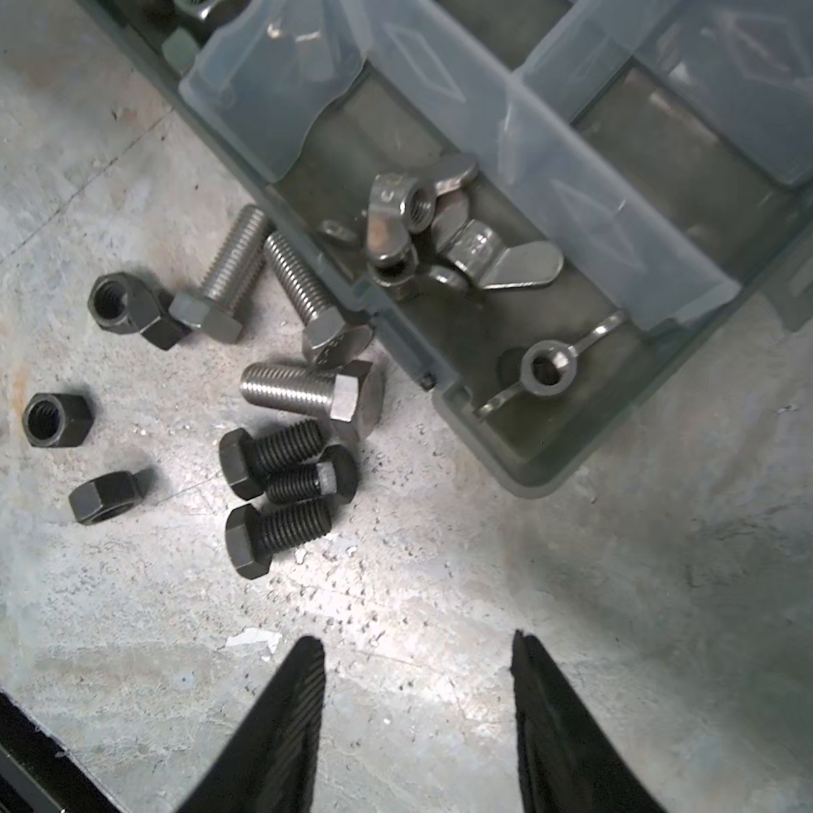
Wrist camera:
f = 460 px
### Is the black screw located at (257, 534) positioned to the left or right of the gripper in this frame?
It's left for the black screw located at (257, 534).

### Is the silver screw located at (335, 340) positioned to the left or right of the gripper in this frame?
It's left for the silver screw located at (335, 340).

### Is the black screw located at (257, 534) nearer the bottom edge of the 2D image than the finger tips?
No.

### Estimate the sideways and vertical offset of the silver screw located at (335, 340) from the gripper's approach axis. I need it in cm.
It's 2.4cm left and 3.5cm up in the gripper's frame.

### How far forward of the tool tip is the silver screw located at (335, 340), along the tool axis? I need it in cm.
Around 8.6cm forward.

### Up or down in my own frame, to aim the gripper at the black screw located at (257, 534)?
For pointing at the black screw located at (257, 534), the required vertical shift in the gripper's frame is down.

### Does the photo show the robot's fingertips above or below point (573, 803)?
The robot's fingertips appear above point (573, 803) in the photo.

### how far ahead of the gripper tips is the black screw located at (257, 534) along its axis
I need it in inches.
Approx. 2.4in.

